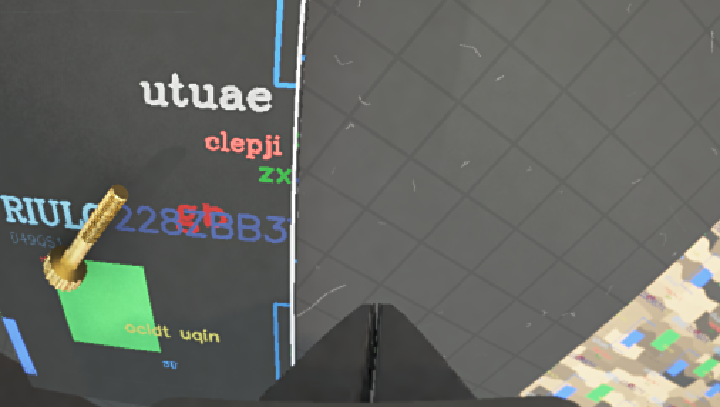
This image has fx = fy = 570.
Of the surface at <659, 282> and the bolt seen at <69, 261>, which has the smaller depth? the bolt seen at <69, 261>
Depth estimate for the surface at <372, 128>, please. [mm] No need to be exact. 237 mm
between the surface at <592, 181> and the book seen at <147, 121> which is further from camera the surface at <592, 181>
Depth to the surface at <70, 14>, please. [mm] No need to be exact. 178 mm
